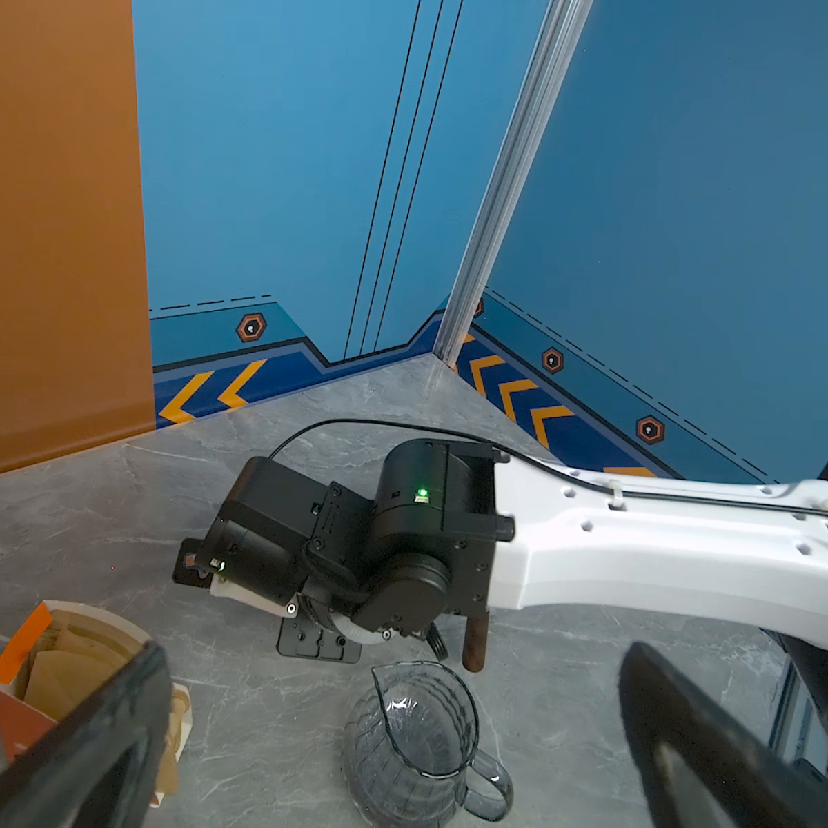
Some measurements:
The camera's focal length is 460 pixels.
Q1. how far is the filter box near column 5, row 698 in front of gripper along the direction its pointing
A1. 12.2 centimetres.

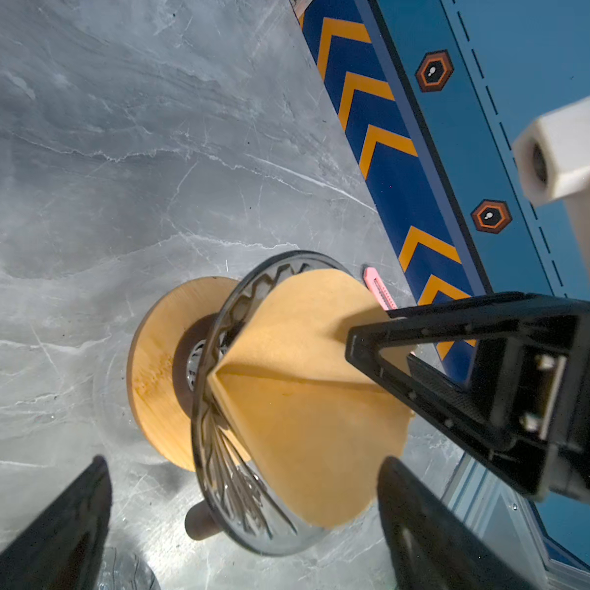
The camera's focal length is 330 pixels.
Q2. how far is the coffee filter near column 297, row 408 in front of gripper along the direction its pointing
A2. 6.2 centimetres.

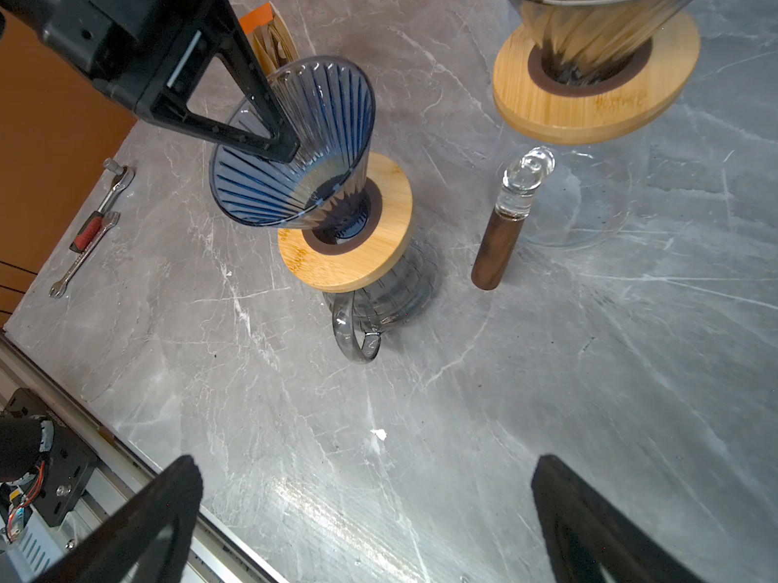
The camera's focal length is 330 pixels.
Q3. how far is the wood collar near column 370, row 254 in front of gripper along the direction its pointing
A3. 13.2 centimetres.

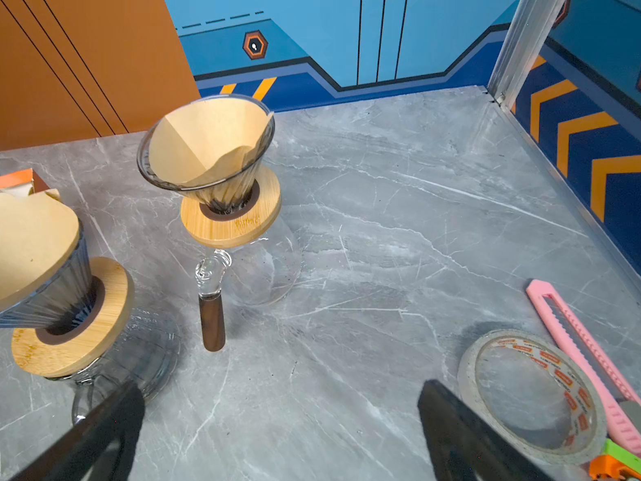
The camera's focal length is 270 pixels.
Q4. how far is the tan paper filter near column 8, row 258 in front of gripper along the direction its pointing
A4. 13.0 centimetres.

